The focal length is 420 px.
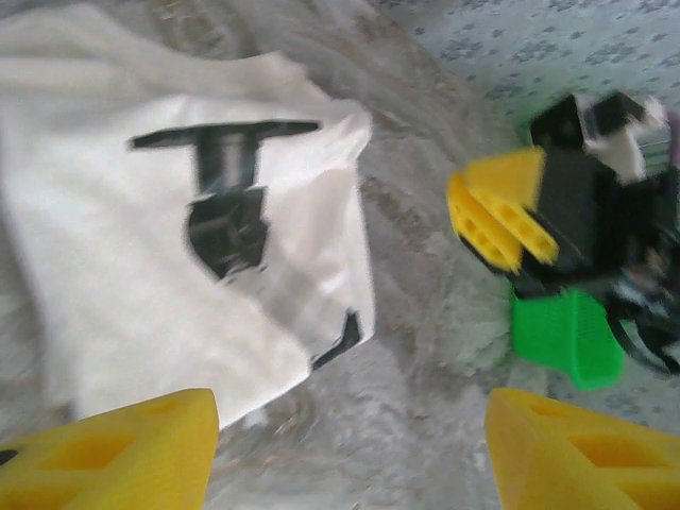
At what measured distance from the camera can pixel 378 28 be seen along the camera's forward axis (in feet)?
1.455

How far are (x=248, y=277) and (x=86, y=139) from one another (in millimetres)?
121

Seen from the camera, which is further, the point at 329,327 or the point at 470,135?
the point at 470,135

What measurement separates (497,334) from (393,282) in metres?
0.243

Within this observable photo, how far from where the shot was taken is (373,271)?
16.41 inches

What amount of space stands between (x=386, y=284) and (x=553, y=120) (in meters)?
0.218

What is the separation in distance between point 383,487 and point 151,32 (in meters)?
0.434

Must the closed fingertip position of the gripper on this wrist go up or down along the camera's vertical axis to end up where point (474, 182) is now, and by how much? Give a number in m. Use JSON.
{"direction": "up", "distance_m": 0.073}

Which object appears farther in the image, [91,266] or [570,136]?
[570,136]

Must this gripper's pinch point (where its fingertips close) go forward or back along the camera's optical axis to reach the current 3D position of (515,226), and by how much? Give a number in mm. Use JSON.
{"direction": "forward", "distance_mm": 122}

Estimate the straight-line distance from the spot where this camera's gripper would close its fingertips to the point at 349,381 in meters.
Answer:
0.304

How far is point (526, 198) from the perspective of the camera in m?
0.202

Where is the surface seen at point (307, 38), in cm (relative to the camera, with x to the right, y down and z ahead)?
(-3.4, -19.5, 37.2)

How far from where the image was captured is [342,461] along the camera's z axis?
373 millimetres

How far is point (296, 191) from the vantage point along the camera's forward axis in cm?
30.2

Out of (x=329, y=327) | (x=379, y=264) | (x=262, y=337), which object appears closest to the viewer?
(x=262, y=337)

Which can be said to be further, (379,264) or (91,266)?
(379,264)

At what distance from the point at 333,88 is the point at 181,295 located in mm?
247

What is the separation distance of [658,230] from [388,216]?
263mm

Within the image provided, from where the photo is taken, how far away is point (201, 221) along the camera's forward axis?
0.846 ft

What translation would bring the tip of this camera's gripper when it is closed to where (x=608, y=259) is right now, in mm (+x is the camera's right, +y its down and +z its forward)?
(132, -33, 116)

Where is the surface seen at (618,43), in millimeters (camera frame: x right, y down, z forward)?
(309, -240, 465)

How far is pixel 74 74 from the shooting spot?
0.243 metres

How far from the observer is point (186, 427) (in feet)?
0.257

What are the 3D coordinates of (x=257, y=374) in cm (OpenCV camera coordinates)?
(-5.8, 7.8, 27.4)

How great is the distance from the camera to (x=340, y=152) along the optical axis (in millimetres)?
287

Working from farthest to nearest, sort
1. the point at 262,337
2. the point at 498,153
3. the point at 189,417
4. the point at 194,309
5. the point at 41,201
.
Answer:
the point at 498,153 > the point at 262,337 > the point at 194,309 > the point at 41,201 > the point at 189,417
